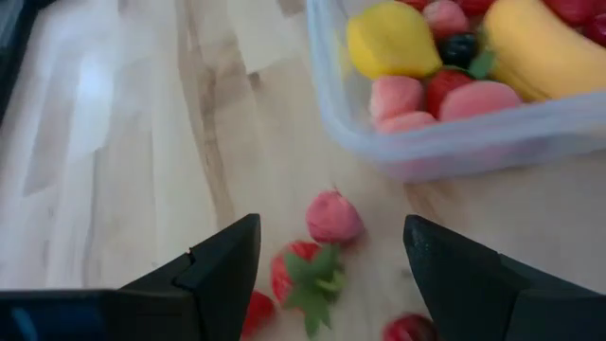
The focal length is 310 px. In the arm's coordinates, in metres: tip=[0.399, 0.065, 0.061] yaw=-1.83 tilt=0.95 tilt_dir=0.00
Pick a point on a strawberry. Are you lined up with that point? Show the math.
Strawberry: at (304, 278)
Spot straight below the gripper: (363, 265)
Gap right in the picture ≈ -0.022 m
Gap up in the picture ≈ -0.010 m
Picture right, in the arm's axes = (cos(yaw), sin(yaw)) = (cos(-1.83), sin(-1.83)) = (-0.256, -0.967)
Picture up, in the arm's axes = (-sin(yaw), cos(yaw)) = (0.967, -0.256)
Move = gap right × picture right + gap up × picture up = -0.022 × (-0.256, -0.967) + (-0.010) × (0.967, -0.256) = (-0.004, 0.024) m
New position = tip + move = (0.399, 0.065) + (-0.004, 0.024) = (0.395, 0.089) m
Length of the move = √((-0.004)² + 0.024²) = 0.024 m
Lined up (within 0.02 m)? 0.024 ≥ 0.02, so no
